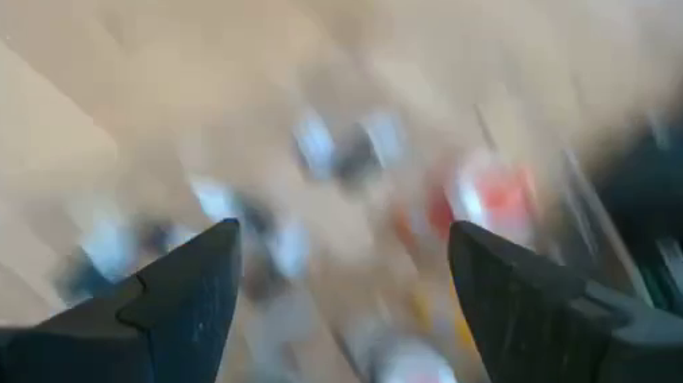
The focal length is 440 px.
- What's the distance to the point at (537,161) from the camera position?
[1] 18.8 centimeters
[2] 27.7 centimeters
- 2
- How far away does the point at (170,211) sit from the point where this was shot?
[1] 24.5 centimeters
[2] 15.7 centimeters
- 1
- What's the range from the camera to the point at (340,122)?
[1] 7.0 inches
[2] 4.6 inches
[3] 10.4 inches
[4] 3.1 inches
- 3
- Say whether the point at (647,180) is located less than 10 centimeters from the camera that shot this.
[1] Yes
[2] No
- 2
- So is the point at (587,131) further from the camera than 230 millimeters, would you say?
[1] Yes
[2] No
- 1
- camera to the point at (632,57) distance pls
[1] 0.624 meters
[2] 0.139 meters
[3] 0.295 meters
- 3
